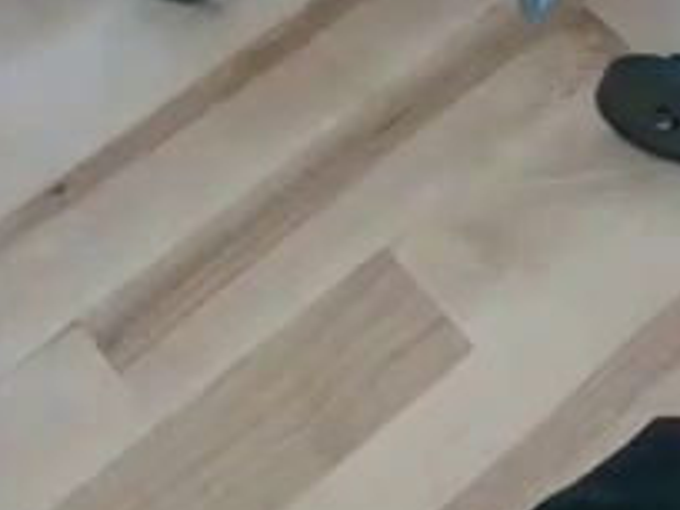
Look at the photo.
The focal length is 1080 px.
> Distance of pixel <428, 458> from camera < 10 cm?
No
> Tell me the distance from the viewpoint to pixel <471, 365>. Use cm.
30.9 cm
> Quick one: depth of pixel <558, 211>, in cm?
32.1 cm
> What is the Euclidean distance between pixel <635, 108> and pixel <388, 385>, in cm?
10.6 cm
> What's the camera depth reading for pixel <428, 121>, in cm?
34.4 cm
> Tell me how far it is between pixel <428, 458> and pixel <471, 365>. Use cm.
2.9 cm
